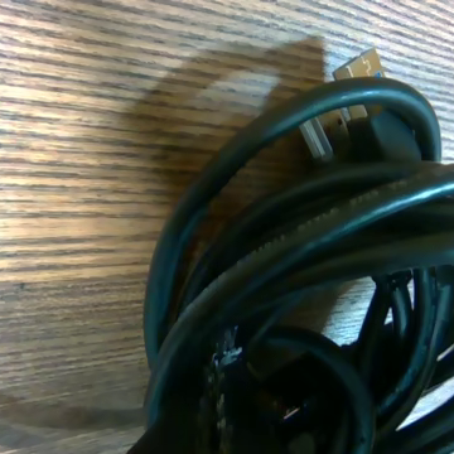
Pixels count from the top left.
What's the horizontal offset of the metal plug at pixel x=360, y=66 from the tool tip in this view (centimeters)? right by 3.6 centimeters
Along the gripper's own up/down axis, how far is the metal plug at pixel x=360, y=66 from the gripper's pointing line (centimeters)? up by 6.4 centimeters
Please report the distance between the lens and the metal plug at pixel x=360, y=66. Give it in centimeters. 10.1 centimeters
